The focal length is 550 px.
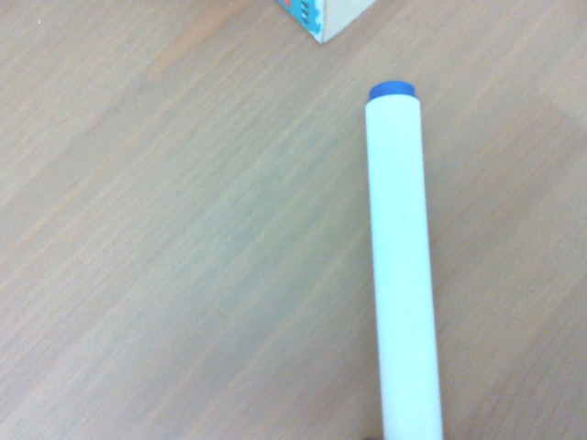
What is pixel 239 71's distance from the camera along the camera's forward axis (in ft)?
0.554

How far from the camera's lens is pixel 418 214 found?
13.8 centimetres

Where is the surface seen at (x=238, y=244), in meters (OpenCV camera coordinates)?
(-0.016, 0.009, 0.160)

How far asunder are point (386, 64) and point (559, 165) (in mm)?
58

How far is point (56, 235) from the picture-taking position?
0.164m

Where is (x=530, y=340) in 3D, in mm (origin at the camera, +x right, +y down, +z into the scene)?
(64, 34, 153)

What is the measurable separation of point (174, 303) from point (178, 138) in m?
0.049

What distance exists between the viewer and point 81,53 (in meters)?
0.172

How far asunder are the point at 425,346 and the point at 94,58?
12.7cm

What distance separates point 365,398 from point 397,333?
0.027 metres

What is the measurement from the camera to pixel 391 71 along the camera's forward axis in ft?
0.550

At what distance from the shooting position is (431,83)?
0.167 meters

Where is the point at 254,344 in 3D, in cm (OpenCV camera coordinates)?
(-1.1, 3.6, 15.5)

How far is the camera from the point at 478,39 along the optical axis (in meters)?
0.168

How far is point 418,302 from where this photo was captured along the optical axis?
0.135m

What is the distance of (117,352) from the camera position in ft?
0.515

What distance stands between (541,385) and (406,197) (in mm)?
65

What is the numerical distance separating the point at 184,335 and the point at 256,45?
0.089 meters
